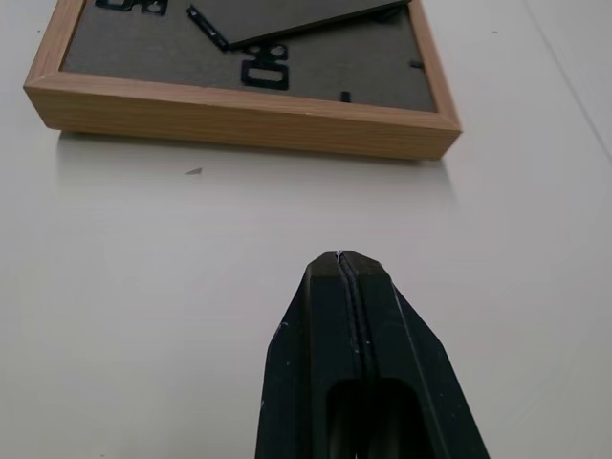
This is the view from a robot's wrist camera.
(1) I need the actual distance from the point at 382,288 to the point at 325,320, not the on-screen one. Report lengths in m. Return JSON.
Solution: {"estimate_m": 0.014}
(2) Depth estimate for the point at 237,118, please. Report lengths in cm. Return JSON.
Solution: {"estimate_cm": 14.5}
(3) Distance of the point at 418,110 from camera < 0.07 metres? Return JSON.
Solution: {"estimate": false}
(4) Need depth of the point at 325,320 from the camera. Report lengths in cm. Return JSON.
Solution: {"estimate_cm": 6.6}
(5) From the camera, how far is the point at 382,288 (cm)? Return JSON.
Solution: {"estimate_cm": 7.2}
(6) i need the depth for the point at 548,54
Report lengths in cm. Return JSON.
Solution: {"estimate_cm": 24.9}
